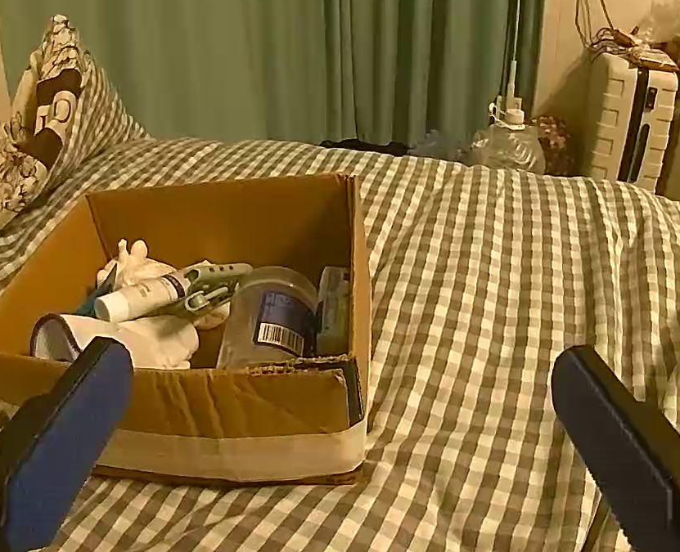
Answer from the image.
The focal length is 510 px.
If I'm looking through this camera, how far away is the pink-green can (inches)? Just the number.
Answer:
Not in frame
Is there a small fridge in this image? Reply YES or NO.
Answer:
NO
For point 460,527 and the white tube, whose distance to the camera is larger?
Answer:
white tube
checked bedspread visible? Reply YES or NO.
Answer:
YES
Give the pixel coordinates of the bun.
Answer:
Bun not found
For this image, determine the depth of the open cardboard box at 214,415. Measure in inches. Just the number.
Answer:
9.0
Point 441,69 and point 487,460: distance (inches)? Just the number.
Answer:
79.0
